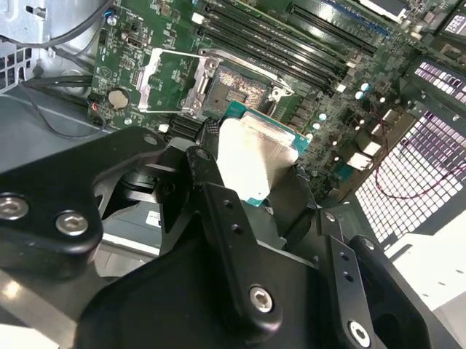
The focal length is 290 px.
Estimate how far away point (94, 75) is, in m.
0.295
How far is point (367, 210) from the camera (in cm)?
29.9
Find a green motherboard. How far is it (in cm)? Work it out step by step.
Location: (319, 65)
Opposite edges: (89, 99), (399, 99)
Apparent size = 399 - 89 = 310 px
Actual size ≈ 31.7 cm
Depth = focal length * actual size / apparent size = 290 * 31.7 / 310 = 29.7 cm
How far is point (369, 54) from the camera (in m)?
0.270
